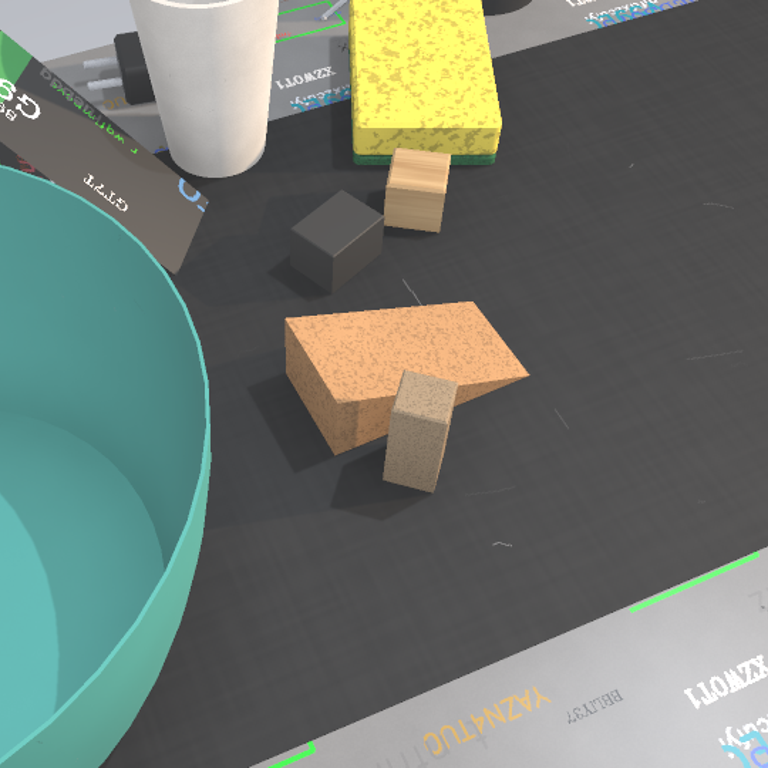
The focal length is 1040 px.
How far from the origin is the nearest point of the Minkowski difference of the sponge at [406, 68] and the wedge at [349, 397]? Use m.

around 0.092 metres

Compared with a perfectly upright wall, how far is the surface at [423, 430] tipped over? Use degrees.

around 0 deg

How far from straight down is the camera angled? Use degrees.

around 37 deg

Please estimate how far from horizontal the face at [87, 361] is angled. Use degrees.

around 76 deg

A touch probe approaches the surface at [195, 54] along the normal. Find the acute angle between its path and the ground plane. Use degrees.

around 6 deg

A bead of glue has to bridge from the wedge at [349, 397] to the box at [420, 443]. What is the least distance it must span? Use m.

around 0.005 metres

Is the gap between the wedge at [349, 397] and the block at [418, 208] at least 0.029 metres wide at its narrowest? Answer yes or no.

yes

